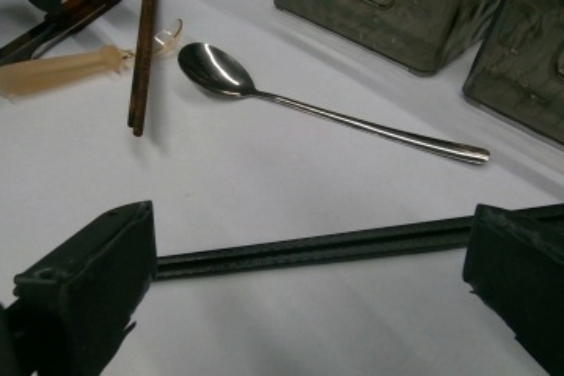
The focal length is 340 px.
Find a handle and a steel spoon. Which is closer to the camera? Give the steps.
Handle: at (24, 77), depth ~ 22.6 cm
Steel spoon: at (209, 66), depth ~ 20.3 cm
Depths: 20.3 < 22.6
Closer: steel spoon
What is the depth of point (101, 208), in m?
0.165
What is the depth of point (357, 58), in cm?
22.4
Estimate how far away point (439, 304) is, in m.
0.127
